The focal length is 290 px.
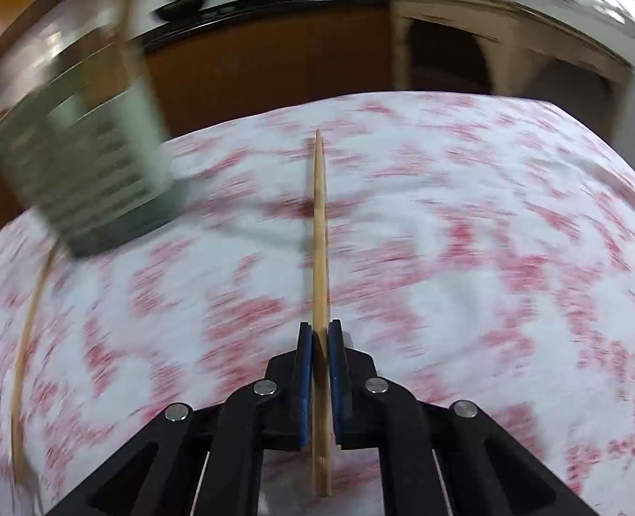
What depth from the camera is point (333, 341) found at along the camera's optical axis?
10.4 centimetres

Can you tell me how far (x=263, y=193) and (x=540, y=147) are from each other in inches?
11.61

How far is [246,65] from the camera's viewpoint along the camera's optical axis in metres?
1.038

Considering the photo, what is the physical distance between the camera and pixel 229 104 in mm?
1163

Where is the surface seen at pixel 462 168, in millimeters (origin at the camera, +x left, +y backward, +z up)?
(-118, -205, 73)

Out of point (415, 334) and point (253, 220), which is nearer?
point (415, 334)

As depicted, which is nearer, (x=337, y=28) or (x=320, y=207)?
(x=320, y=207)

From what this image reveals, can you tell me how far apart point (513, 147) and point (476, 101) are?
0.128 meters

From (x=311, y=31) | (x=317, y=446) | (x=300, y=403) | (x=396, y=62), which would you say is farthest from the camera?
(x=396, y=62)

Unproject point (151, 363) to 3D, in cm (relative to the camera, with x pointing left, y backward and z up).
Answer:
(8.8, -12.7, -5.6)

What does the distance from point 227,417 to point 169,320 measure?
9.8cm

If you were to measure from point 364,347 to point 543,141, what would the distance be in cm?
32.1

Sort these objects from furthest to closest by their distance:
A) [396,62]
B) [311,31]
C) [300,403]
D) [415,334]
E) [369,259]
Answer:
[396,62] → [311,31] → [369,259] → [415,334] → [300,403]

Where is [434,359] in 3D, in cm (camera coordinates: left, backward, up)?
(-5.2, -11.6, -4.5)

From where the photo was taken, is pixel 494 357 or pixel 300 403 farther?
pixel 494 357

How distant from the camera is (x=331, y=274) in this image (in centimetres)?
15.2

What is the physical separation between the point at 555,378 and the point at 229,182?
0.257 metres

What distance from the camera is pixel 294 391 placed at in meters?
0.080

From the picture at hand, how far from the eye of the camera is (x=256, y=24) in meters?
0.900

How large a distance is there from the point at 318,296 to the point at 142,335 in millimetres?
103

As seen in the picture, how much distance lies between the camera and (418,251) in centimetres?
15.6

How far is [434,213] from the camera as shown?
17.4 cm

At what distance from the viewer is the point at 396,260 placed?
153 mm
